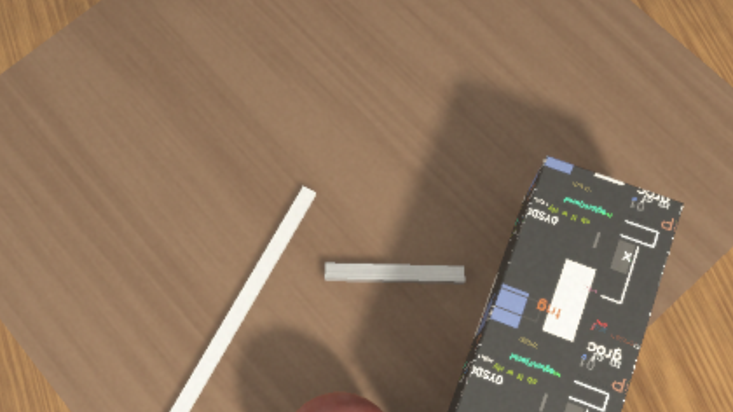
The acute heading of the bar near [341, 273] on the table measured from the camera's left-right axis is 1 deg.
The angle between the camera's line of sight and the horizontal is 70 deg.
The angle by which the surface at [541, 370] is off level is 0 deg.
